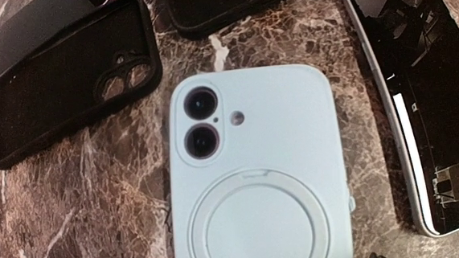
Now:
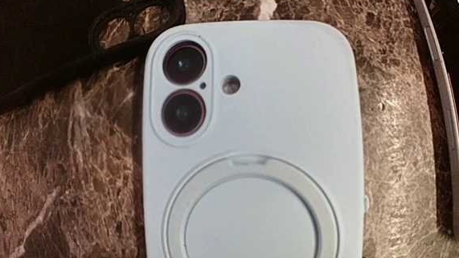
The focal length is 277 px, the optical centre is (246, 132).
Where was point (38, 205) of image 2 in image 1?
[58, 223]
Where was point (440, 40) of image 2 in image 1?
[377, 51]
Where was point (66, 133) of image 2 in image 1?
[79, 166]
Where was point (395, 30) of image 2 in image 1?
[334, 51]
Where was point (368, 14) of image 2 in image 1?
[308, 42]
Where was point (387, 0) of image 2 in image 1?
[326, 26]
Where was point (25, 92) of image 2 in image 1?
[47, 137]
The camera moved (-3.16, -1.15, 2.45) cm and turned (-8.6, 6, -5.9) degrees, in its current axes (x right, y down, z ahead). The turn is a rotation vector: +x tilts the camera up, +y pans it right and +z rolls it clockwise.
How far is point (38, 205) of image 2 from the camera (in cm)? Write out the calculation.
In image 1: (58, 223)
Lens distortion: too large to triangulate
Estimated depth ≈ 9.9 cm
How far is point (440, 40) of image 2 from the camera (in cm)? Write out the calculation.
In image 1: (377, 51)
Lens distortion: too large to triangulate
Estimated depth ≈ 10.3 cm
